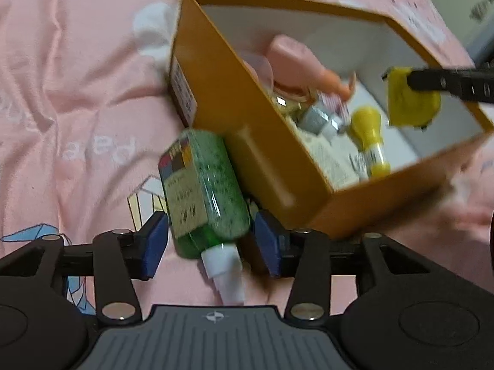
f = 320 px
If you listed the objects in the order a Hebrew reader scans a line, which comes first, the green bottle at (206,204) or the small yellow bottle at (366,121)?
the small yellow bottle
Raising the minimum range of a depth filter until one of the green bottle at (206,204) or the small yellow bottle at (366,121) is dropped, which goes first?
the green bottle
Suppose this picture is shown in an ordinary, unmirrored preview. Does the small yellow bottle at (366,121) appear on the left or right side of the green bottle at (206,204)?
right
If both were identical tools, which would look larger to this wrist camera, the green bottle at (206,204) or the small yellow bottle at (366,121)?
the green bottle
